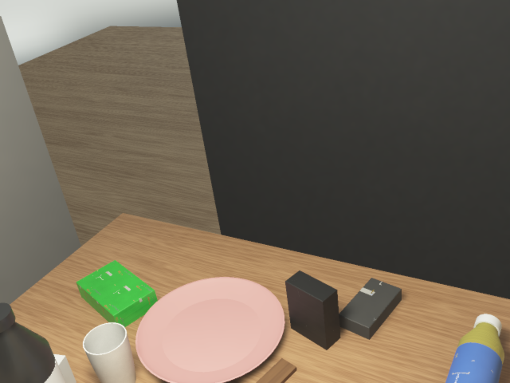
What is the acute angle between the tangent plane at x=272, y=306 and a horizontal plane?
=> Roughly 25 deg
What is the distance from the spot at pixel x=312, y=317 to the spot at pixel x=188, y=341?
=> Roughly 7.0 inches
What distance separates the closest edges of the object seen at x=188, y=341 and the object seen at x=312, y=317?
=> Roughly 0.3 inches
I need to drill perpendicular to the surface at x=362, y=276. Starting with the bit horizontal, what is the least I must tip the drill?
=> Roughly 90 deg
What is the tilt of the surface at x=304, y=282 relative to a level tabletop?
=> Roughly 0 deg
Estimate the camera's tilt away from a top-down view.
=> Roughly 60 deg
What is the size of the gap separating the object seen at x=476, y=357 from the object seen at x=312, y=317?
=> Roughly 5.6 inches
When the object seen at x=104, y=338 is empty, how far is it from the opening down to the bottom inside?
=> Roughly 2.9 inches
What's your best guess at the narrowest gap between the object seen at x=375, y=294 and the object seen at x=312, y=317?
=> Roughly 0.6 inches
